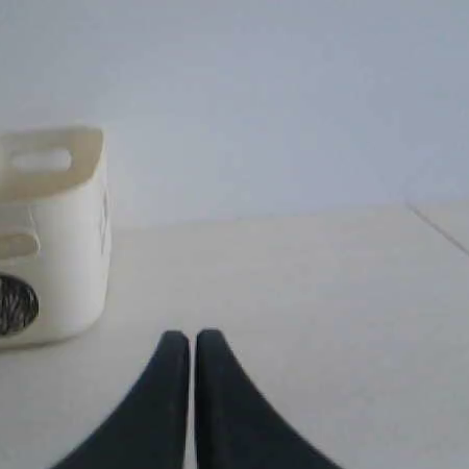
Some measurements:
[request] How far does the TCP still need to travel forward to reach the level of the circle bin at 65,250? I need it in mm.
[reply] Around 311 mm forward.
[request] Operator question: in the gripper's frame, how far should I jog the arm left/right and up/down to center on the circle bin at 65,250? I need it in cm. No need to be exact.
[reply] Go 11 cm left and 10 cm down.
